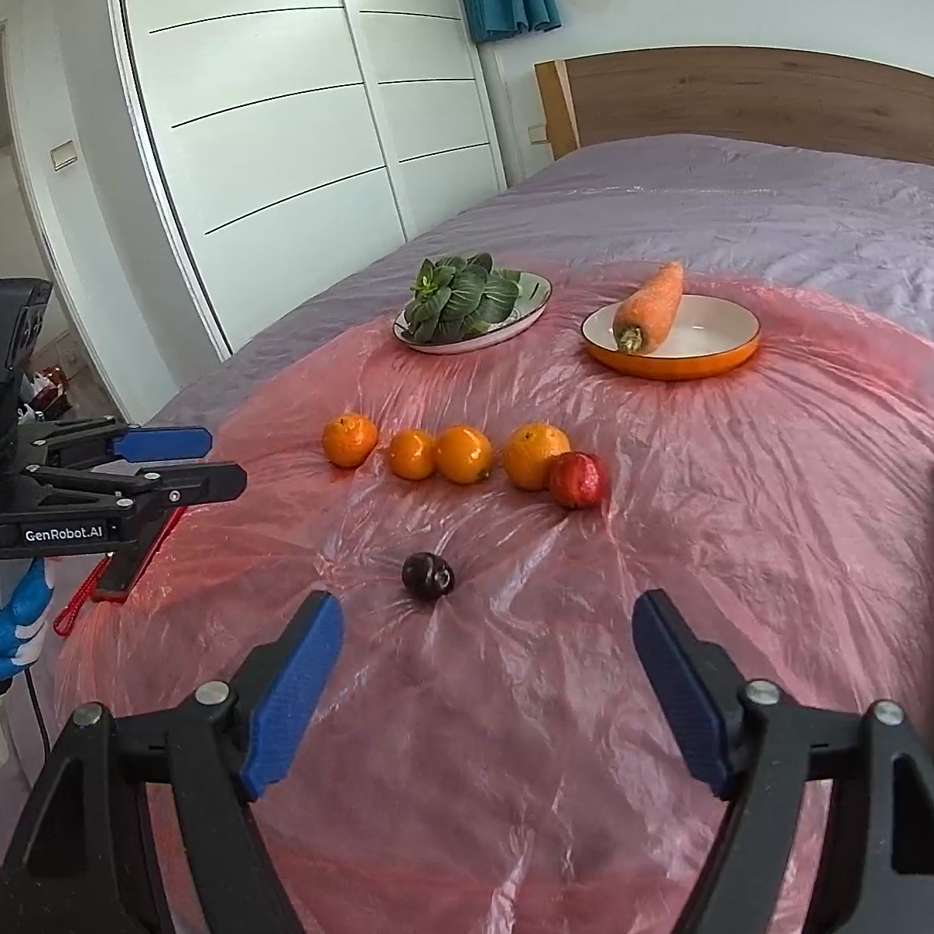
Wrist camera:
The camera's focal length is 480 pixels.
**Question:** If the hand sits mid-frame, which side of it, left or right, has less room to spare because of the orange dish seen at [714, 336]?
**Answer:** Right

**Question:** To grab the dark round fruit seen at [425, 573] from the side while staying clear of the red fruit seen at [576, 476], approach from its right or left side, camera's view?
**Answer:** Left

